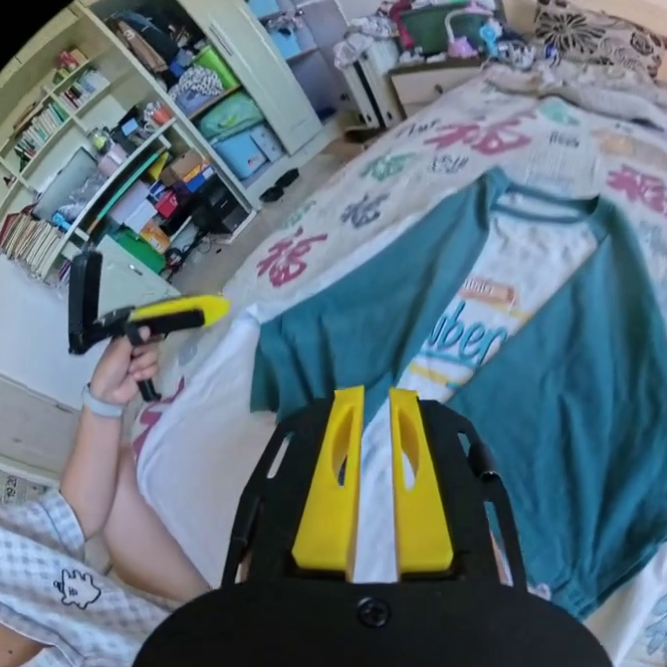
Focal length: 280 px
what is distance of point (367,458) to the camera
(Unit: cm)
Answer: 20.6
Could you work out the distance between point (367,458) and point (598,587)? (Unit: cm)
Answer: 20.2
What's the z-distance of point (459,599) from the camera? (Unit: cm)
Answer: 3.3
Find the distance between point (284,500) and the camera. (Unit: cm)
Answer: 6.7
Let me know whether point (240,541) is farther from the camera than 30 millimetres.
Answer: yes
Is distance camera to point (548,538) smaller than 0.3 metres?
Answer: yes
